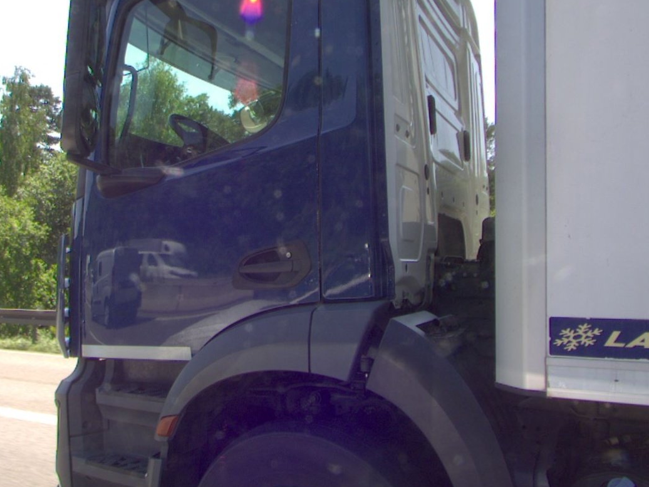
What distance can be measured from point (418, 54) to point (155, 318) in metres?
1.31

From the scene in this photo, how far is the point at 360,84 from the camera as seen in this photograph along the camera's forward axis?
2.05 m

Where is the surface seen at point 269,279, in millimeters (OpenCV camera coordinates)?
(-194, 118, 2118)

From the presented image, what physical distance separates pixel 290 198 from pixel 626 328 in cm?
103

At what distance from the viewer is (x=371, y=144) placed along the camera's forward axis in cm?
204

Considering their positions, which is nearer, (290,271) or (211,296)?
(290,271)

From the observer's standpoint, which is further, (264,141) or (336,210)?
(264,141)

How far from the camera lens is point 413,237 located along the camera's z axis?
1989 mm

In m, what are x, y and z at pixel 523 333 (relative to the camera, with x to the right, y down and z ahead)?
(0.75, 0.34, 2.50)

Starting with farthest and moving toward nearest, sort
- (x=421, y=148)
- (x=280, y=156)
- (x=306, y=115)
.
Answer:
(x=306, y=115) > (x=280, y=156) > (x=421, y=148)

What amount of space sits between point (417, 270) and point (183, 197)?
0.92m

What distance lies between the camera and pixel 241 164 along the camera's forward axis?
227cm

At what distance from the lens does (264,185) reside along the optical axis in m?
2.16

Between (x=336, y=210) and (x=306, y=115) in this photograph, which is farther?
(x=306, y=115)

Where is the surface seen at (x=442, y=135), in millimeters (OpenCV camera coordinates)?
(392, -349, 2191)

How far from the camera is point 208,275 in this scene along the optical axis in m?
2.25

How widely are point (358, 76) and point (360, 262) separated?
0.57m

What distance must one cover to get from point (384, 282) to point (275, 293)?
1.23ft

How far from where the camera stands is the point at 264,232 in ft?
7.04

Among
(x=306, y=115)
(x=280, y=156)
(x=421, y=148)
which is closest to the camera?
(x=421, y=148)

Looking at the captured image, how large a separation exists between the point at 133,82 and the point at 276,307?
3.32 feet

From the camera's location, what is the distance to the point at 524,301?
2587 millimetres

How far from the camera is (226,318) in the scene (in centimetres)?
223
